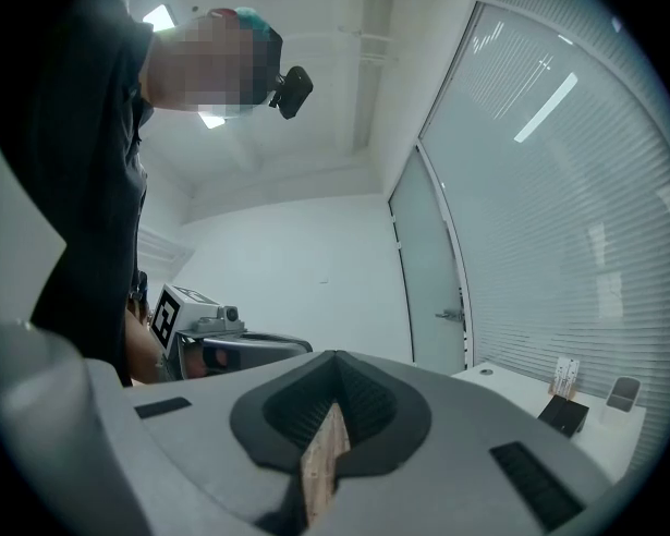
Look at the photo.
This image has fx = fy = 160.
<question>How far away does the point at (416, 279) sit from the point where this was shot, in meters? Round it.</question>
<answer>1.43 m</answer>
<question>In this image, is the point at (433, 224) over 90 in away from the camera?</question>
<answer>No</answer>
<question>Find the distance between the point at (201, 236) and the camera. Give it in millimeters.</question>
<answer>2124 mm</answer>
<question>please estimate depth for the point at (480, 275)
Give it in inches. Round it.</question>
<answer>28 in</answer>
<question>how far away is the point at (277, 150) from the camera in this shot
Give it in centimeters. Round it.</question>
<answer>215 cm</answer>
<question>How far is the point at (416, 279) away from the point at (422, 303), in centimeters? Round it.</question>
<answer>22 cm</answer>
